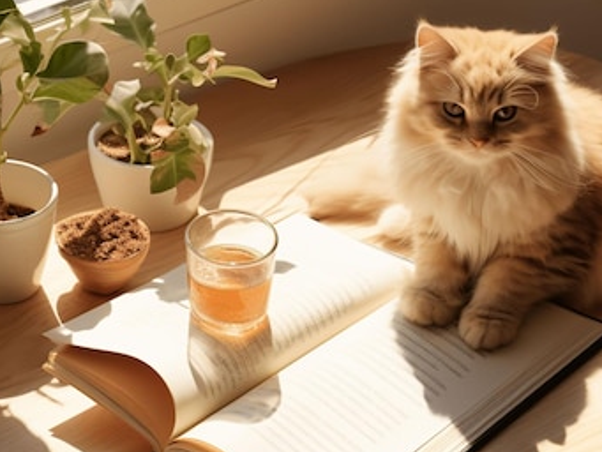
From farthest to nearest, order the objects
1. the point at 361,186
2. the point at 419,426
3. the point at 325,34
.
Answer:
1. the point at 325,34
2. the point at 361,186
3. the point at 419,426

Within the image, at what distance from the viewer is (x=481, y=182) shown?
126 centimetres

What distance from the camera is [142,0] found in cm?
133

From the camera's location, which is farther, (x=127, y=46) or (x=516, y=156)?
(x=127, y=46)

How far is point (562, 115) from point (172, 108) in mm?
395

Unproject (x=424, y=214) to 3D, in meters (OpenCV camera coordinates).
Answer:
(0.12, -0.01, 1.31)

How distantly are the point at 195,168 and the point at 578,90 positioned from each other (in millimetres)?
420

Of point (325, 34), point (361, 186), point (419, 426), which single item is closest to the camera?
point (419, 426)

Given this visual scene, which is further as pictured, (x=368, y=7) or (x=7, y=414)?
(x=368, y=7)

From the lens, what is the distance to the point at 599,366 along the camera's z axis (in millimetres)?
1212

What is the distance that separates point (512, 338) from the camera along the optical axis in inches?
47.9

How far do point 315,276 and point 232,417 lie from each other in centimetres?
21

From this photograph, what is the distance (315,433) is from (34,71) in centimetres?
42

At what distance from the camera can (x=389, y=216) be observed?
1395 millimetres

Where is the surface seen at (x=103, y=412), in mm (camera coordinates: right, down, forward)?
(-173, 163, 1160)

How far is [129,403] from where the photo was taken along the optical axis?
1127mm

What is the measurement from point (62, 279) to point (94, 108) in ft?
1.05

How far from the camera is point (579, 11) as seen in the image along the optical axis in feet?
6.69

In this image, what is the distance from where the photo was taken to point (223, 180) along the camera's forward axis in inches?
58.0

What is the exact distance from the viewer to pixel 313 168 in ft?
4.88

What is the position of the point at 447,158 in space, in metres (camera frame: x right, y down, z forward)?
(0.14, -0.06, 1.28)

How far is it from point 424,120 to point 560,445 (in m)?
0.34

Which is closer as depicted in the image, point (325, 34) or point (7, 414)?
point (7, 414)
